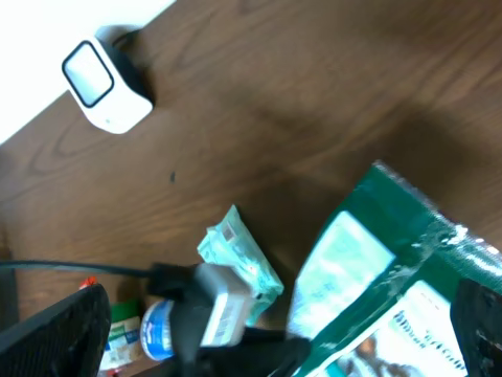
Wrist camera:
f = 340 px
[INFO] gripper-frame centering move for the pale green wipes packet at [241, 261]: 4 cm left, 19 cm down.
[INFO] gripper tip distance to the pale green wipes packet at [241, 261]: 34 cm.
